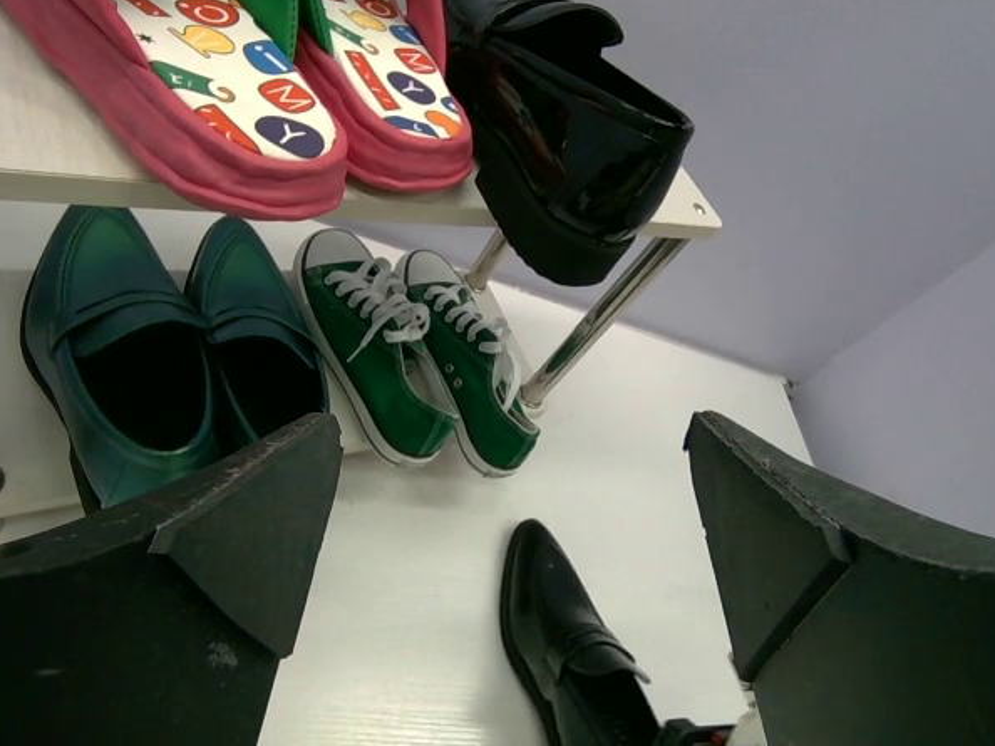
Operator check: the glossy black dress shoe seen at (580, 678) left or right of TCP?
Right.
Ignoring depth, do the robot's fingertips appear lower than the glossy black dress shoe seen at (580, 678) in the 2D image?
No.
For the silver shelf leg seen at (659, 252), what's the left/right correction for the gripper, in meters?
Right 0.11 meters.
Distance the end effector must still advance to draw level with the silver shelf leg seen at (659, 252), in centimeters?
32 centimeters.
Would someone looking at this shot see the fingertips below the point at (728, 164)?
Yes.
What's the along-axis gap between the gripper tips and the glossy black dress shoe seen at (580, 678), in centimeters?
5 centimeters.
